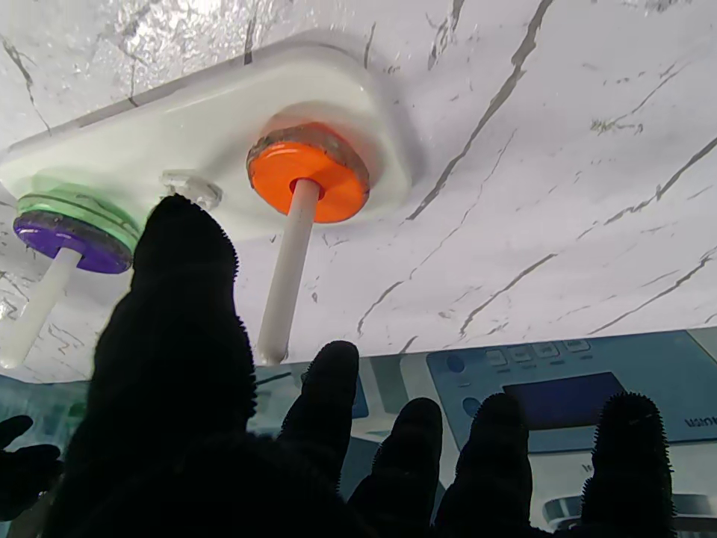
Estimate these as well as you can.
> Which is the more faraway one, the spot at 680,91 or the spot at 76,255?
the spot at 76,255
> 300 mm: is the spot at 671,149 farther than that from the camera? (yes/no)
no
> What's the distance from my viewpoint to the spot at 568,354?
around 493 mm
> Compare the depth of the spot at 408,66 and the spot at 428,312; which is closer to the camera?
the spot at 408,66
